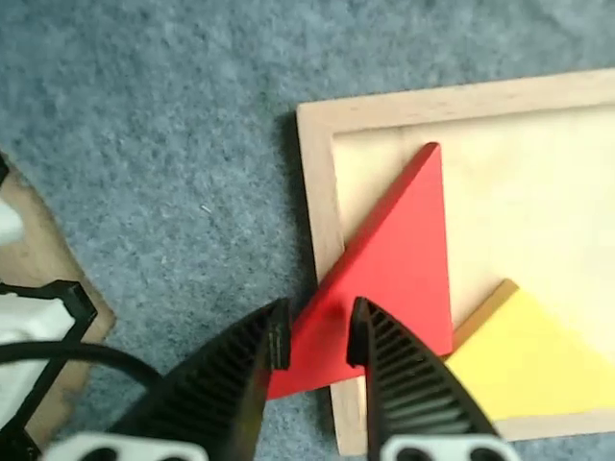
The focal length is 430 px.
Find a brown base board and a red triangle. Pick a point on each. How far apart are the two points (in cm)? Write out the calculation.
Brown base board: at (38, 248), depth ≈ 14.6 cm
Red triangle: at (404, 260), depth ≈ 13.0 cm
Difference in the image plane ≈ 12.0 cm
Depth difference = 14.6 - 13.0 = 1.6 cm
Total distance = sqrt(difference in the image plane^2 + depth difference^2) = sqrt(12.0^2 + 1.6^2) = 12.1 cm
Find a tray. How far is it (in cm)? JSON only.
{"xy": [317, 202], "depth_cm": 13.0}
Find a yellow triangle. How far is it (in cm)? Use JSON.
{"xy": [519, 360], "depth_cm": 14.2}
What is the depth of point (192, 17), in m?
0.125
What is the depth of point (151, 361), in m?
0.152
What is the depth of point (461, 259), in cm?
14.2
